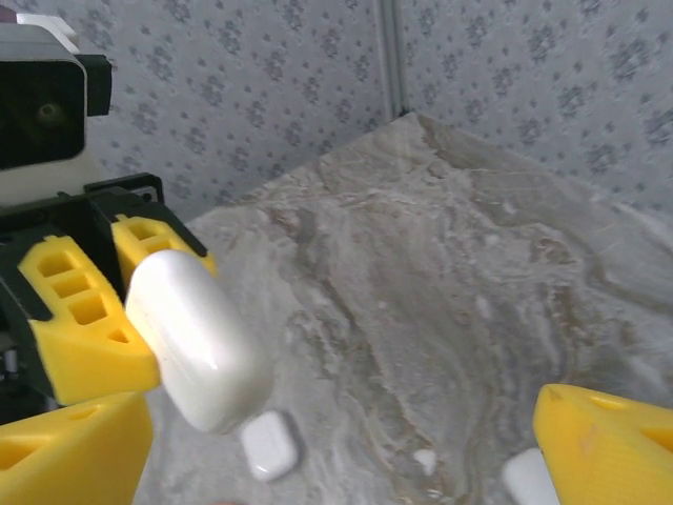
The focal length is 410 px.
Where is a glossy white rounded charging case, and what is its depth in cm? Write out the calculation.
Location: (216, 368)
Endpoints: (141, 262), (248, 418)
Size in the image = √((248 - 141)² + (418 - 262)²) = 189 px
True size ≈ 5.8 cm
Depth = focal length × true size / size in the image = 410 × 5.8 / 189 = 12.6 cm
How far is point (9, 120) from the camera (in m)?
0.134
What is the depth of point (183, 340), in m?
0.118
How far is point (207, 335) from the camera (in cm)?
11.8
